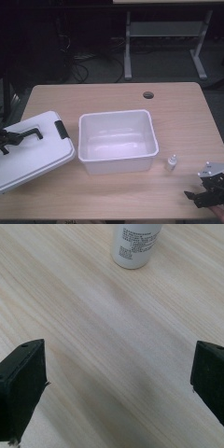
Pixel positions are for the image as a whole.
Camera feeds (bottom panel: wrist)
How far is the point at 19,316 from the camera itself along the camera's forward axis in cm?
13.7

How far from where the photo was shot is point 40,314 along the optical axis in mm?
139

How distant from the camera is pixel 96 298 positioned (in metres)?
0.147

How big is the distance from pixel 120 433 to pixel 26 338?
0.085 meters

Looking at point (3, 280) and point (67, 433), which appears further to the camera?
point (3, 280)

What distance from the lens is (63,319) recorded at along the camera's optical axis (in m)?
0.140

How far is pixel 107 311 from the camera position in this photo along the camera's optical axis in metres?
0.145

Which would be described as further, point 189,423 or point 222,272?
point 222,272

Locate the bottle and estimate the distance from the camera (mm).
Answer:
(134, 245), 133 mm

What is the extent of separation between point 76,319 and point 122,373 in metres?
0.048

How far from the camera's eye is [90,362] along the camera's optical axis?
133 millimetres

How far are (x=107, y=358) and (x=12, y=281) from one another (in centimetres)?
9.0

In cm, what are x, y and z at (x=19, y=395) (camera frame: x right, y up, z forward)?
(-3.2, -2.1, 6.9)

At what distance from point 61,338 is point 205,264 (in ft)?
0.417

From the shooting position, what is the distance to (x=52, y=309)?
14.1 centimetres

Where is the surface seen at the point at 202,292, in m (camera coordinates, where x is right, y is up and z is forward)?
(0.069, 0.033, 0.158)

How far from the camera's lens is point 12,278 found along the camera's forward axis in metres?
0.144

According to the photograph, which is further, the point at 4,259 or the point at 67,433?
the point at 4,259
